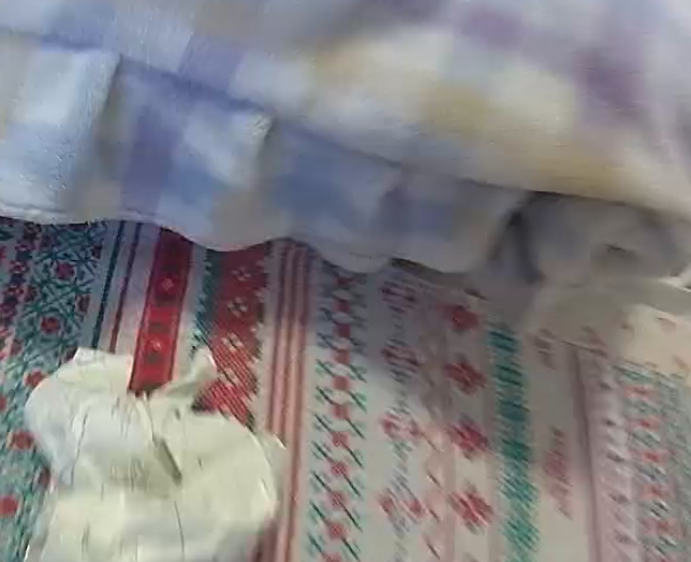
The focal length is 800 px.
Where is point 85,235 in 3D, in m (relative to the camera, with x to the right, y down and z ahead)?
(-0.089, -0.018, 0.221)

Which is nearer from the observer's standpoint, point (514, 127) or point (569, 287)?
point (514, 127)

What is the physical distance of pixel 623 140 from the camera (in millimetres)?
165

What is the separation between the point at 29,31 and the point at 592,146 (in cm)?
14.8

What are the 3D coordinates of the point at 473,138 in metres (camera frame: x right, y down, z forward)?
(0.036, -0.040, 0.179)

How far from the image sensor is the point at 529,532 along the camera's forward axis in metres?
0.22

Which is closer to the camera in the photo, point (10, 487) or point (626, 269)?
point (10, 487)

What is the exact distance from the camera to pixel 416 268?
265 millimetres

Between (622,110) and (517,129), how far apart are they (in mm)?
30

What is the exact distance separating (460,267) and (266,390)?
78 mm

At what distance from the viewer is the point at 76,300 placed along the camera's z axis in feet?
0.67

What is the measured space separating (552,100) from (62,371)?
15.2 centimetres

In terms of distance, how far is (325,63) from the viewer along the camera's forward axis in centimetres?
17.5

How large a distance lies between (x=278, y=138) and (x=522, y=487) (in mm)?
144

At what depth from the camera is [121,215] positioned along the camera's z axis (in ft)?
0.65

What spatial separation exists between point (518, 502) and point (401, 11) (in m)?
0.16

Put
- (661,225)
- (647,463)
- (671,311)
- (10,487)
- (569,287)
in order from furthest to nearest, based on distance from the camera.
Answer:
(671,311)
(647,463)
(569,287)
(661,225)
(10,487)

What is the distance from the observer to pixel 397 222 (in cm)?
21.7

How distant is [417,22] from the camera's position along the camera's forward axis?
172mm

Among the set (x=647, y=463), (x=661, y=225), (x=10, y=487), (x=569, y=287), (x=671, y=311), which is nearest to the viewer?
(x=10, y=487)

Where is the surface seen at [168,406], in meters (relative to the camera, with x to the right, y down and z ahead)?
(-0.043, 0.031, 0.159)

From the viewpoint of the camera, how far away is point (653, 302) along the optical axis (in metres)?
0.33
